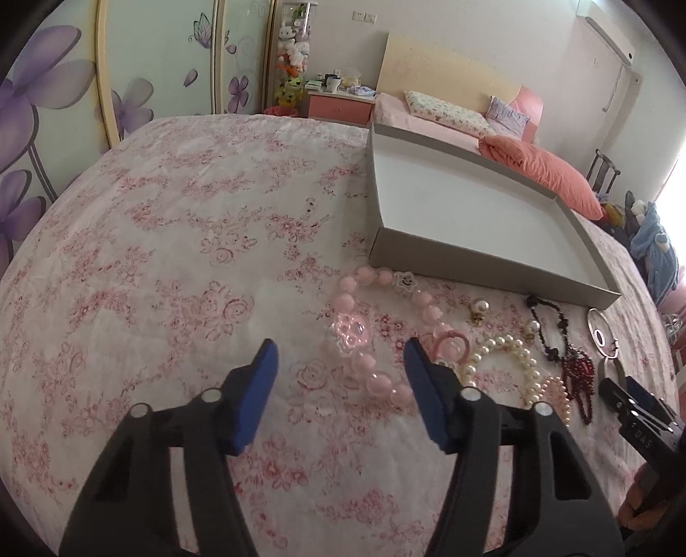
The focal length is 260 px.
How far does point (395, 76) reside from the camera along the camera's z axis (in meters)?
1.521

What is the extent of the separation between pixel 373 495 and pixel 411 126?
61.51 inches

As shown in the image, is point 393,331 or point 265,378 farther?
point 393,331

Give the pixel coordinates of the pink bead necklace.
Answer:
(377, 325)

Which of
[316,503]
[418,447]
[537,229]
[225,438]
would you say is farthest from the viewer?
[537,229]

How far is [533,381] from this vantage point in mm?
136

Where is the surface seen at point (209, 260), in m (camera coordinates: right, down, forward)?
(-0.087, -0.013, 0.158)

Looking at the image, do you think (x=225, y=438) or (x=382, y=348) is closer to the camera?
(x=225, y=438)

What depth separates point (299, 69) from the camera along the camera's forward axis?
4.745 ft

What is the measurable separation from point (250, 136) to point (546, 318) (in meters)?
0.377

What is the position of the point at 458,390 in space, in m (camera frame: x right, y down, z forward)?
(0.038, 0.036, 0.076)

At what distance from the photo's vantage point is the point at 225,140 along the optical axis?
26.8cm

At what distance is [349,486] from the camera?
0.094m

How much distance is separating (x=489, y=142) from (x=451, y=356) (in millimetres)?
1546

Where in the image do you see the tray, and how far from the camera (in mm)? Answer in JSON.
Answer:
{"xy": [471, 265], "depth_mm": 166}

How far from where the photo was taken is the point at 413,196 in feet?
0.788

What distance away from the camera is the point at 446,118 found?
1393mm

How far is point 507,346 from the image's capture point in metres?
0.153

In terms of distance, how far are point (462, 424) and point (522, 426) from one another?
0.072ft
